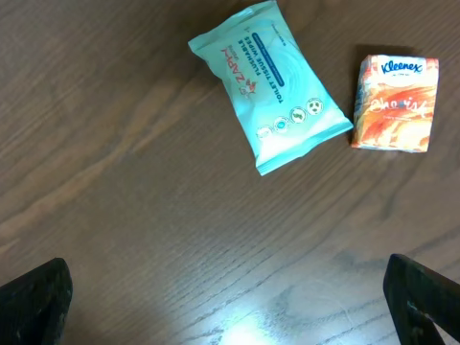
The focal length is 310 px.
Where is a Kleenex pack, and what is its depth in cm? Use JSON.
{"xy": [397, 103], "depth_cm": 23.9}
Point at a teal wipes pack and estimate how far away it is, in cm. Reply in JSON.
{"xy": [268, 85], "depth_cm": 25.0}
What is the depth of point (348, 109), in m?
0.27
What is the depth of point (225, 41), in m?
0.26
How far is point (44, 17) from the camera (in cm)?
30.2
